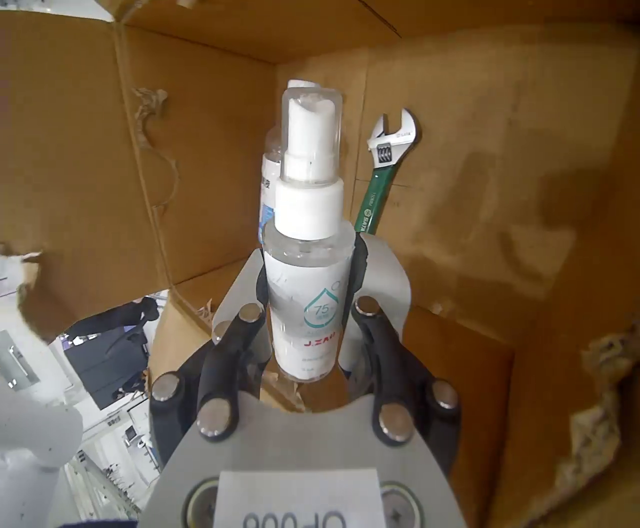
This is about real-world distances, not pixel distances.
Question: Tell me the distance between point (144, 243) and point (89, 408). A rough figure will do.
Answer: 293 in.

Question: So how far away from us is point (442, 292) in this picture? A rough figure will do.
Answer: 8 in.

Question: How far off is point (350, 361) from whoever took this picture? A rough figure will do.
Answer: 4 in.

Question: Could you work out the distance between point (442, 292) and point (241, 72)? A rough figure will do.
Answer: 11 in.

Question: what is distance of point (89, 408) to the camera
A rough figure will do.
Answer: 191 in.

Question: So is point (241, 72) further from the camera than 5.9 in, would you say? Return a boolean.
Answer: True

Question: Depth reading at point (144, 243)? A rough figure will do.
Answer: 9 in.

